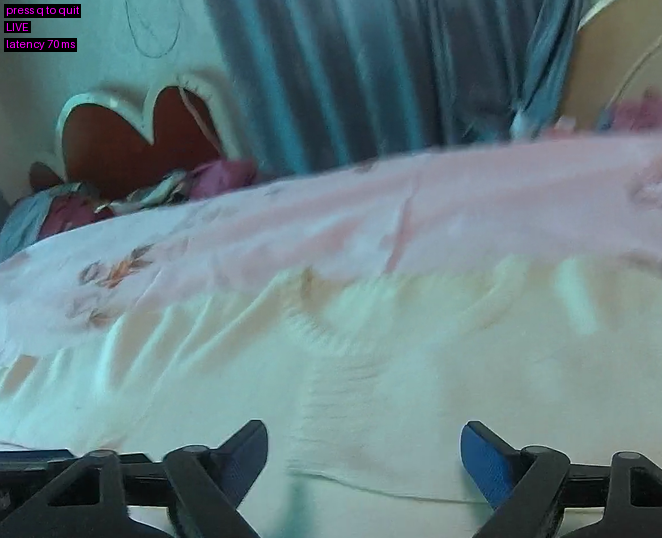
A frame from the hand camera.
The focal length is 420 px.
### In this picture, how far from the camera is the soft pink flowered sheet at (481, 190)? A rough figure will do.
That's 37 centimeters.

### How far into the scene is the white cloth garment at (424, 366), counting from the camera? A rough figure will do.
22 centimeters from the camera.

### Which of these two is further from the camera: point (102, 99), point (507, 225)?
Point (102, 99) is more distant.

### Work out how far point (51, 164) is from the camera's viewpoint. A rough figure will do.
194 centimeters or so.

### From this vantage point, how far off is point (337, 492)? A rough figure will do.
The depth is 17 centimeters.

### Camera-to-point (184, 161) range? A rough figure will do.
Roughly 176 centimeters.

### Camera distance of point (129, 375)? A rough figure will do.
That's 30 centimeters.

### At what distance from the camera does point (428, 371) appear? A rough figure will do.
It's about 22 centimeters away.

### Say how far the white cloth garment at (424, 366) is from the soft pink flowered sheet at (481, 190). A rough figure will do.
It comes to 21 centimeters.

